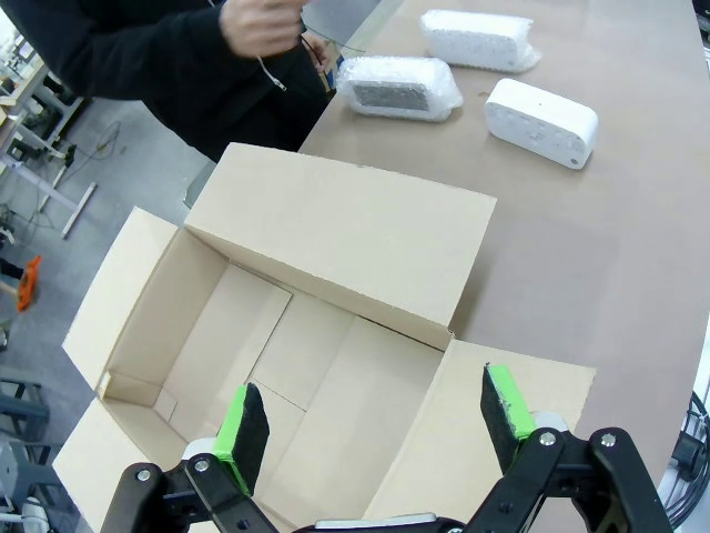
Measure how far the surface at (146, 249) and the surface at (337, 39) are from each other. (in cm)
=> Approximately 227.1 cm
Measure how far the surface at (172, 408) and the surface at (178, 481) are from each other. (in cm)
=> Approximately 47.0 cm
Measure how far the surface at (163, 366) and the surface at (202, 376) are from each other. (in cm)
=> Approximately 6.6 cm
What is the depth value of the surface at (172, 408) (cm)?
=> Approximately 49.3 cm
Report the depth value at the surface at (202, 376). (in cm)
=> Approximately 49.5 cm
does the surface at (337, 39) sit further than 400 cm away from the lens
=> No
